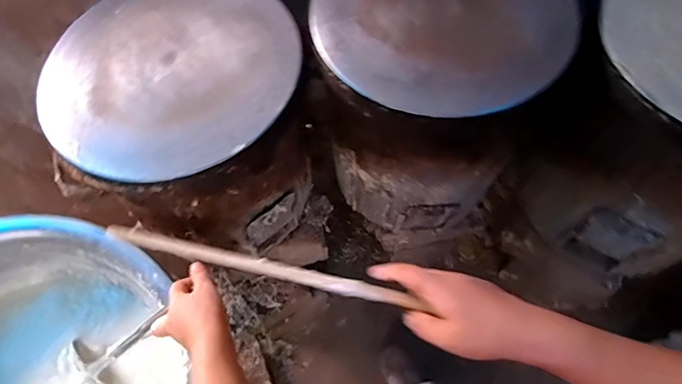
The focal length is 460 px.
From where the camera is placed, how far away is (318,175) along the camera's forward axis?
58.59 inches

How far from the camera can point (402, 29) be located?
0.66 meters

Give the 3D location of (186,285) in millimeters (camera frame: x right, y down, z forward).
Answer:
(-193, 114, 582)

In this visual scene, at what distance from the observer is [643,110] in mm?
617

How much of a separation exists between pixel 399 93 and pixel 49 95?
494 mm

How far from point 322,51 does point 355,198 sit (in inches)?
17.15

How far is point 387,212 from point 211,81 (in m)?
0.49

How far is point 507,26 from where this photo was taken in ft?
2.14

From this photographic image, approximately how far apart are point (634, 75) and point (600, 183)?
231 millimetres

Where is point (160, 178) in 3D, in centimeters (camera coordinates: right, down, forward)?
(-23.2, -1.8, 58.6)

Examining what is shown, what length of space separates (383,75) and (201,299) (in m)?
0.37

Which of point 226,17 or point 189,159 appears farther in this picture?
point 226,17

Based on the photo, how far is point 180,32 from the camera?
2.203ft

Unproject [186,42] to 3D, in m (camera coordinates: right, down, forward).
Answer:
(-0.231, -0.223, 0.663)

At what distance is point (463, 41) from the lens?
63.5cm

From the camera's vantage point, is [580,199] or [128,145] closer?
[128,145]

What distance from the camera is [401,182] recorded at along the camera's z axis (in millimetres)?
826

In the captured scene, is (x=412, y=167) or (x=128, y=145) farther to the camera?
(x=412, y=167)

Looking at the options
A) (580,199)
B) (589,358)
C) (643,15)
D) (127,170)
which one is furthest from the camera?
(580,199)

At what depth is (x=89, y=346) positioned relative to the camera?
2.373ft

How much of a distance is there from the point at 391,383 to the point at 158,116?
3.184 ft

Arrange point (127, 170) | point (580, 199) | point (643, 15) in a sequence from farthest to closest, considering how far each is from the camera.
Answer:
point (580, 199) > point (643, 15) > point (127, 170)

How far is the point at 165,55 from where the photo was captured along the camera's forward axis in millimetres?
654
